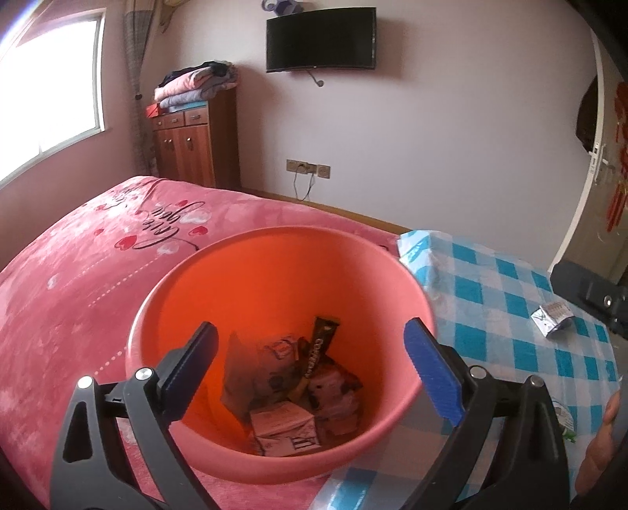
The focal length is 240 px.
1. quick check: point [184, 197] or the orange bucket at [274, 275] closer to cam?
The nearer one is the orange bucket at [274, 275].
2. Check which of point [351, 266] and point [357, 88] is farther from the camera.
I'd go with point [357, 88].
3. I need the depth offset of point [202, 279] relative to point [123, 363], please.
-10.2 cm.
